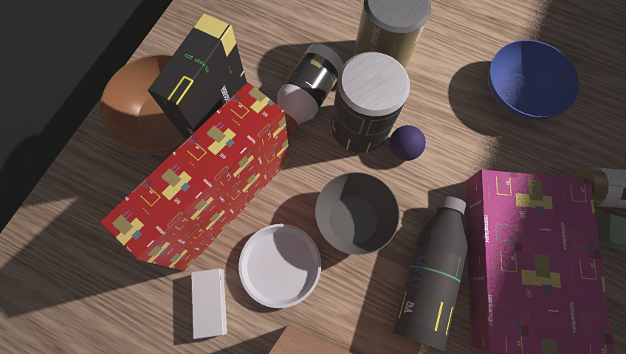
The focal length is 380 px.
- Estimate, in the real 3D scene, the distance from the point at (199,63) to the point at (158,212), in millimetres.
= 128
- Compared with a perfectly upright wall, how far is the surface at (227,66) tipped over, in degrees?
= 0
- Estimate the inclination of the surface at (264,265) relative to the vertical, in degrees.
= 90
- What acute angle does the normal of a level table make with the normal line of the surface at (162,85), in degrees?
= 0
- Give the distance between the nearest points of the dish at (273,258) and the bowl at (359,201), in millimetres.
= 16
